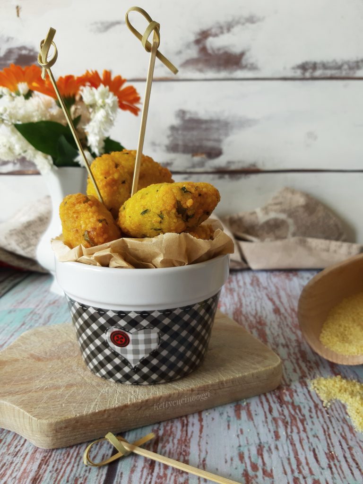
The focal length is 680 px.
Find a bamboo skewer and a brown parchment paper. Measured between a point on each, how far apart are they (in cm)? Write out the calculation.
Bamboo skewer: pixel (149, 79), depth ≈ 36.9 cm
Brown parchment paper: pixel (149, 250), depth ≈ 35.7 cm
Gap across the image ≈ 9.2 cm
Depth gap = 36.9 − 35.7 = 1.2 cm
Straight-line distance = √(gap across the image² + depth gap²) = √(9.2² + 1.2²) = 9.3 cm
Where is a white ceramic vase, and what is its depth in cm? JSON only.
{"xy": [57, 194], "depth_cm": 56.3}
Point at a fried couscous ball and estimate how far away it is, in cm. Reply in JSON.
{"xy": [167, 208], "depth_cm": 35.4}
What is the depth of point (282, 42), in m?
0.694
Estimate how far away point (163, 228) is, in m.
0.359
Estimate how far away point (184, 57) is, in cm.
69.8
